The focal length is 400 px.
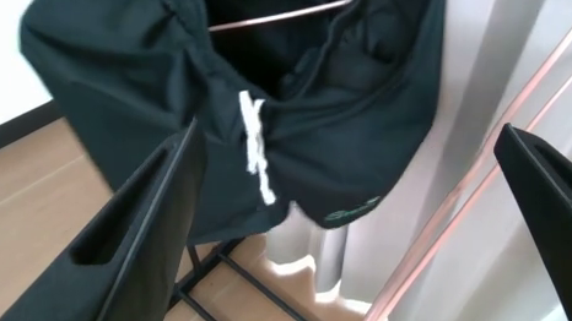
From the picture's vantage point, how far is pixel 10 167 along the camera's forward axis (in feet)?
5.189

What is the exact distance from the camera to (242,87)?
42.6 cm

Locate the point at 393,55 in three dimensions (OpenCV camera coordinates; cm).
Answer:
(12.0, -11.7, 43.4)

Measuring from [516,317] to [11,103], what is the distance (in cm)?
171.3

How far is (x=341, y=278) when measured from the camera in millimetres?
1054

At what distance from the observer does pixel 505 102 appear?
0.459m

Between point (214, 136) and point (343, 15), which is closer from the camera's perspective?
point (343, 15)

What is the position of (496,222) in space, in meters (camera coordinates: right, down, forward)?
(0.345, 0.102, 0.625)

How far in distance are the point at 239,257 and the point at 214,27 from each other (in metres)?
1.004

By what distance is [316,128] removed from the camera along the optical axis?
49.2 cm

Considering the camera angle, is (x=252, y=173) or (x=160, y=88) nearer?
(x=160, y=88)

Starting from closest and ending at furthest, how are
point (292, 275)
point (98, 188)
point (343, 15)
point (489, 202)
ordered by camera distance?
point (343, 15) < point (489, 202) < point (292, 275) < point (98, 188)

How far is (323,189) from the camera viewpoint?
0.542m

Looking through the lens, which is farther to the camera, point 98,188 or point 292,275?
point 98,188

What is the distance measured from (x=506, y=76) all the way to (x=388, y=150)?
166 mm

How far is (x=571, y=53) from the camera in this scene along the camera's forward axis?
39.6 cm

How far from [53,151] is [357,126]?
1.511 meters

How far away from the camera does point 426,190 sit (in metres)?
0.692

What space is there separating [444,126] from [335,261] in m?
0.546

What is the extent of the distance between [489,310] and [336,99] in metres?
0.589

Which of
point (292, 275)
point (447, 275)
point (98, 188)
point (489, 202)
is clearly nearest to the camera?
point (489, 202)

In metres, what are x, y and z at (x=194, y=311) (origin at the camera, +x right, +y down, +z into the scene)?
(-0.262, 0.440, 1.188)

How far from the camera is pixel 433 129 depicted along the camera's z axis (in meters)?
0.591
